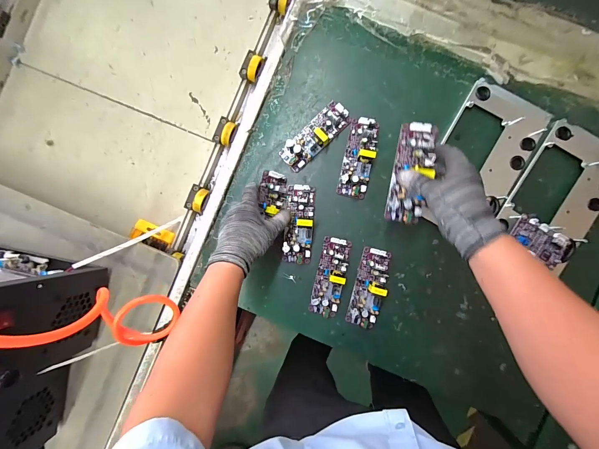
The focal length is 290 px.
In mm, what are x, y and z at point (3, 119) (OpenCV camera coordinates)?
(-666, -237, 658)

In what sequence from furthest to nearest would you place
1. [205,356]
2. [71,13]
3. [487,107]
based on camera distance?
[71,13] → [487,107] → [205,356]

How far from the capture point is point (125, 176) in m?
0.645

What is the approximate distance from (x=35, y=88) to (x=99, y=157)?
0.712 feet

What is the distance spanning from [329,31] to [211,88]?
273 mm

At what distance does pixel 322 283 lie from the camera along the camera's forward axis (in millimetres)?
541

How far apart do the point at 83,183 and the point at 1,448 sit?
47.8 centimetres

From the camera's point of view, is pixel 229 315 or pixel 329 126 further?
pixel 329 126

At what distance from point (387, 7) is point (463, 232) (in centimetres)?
45.9

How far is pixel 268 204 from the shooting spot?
0.537 metres

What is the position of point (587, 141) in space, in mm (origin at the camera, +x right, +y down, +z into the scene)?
(511, -147, 519)

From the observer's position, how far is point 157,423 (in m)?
0.275

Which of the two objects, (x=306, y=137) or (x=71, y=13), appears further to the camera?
(x=71, y=13)

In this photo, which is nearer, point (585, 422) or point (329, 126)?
point (585, 422)

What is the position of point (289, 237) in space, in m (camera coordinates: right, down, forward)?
(-0.019, 0.024, 0.542)

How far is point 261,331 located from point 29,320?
1011 millimetres

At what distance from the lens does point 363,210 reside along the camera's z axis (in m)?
0.547

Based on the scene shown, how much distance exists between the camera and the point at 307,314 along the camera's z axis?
0.551 meters

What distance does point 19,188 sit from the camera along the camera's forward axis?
0.635 m

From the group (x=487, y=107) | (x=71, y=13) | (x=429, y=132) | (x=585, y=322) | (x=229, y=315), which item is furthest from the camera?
(x=71, y=13)

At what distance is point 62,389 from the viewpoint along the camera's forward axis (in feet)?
1.795

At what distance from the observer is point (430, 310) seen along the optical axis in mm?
541

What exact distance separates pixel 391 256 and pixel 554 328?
0.273m
